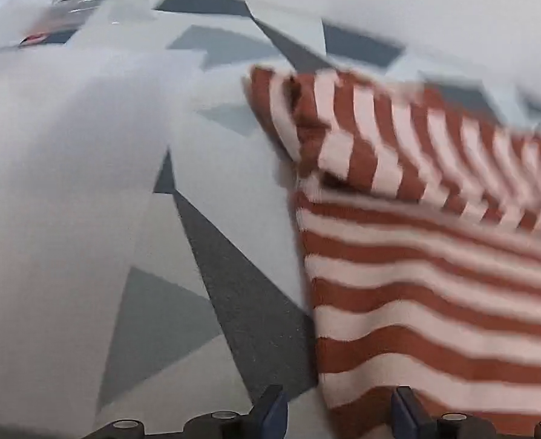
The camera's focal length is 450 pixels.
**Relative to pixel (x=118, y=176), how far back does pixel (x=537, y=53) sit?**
0.244 m

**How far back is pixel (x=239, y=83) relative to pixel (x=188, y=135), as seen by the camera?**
0.062 m

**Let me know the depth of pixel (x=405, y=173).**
0.259 m

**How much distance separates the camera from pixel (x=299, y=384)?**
0.180 m

